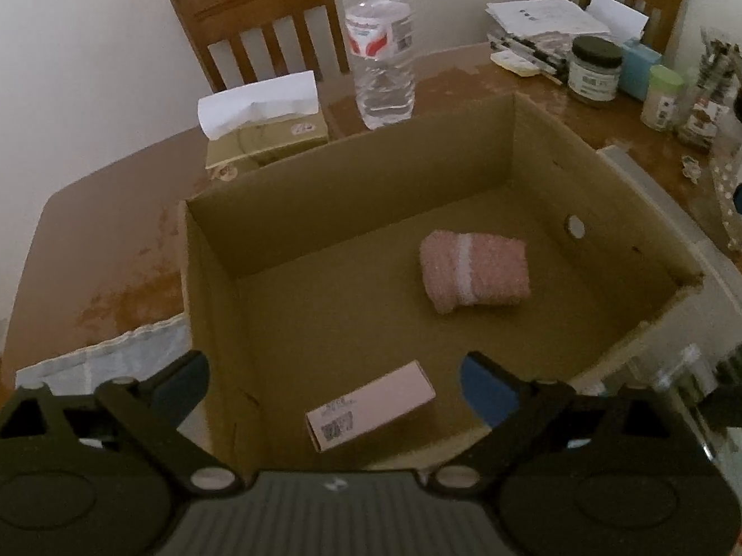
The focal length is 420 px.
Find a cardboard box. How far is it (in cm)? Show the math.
Location: (248, 148)
Opposite edges: (205, 165), (324, 119)
Size in pixels = sqrt((324 - 205)^2 + (165 - 119)^2) = 128 px
Actual size ≈ 13.2 cm
Distance = focal length * actual size / size in pixels = 420 * 13.2 / 128 = 43.3 cm
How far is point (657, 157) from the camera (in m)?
0.375
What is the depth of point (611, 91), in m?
0.423
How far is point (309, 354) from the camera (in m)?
0.314
